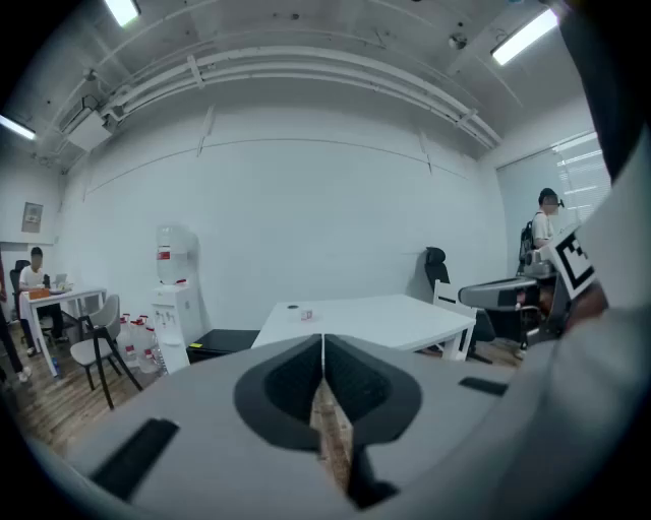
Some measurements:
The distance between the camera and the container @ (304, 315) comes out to 621 mm.
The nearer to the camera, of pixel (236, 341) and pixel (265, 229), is pixel (236, 341).
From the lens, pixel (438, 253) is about 1329 mm away.
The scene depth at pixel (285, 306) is 873 mm.
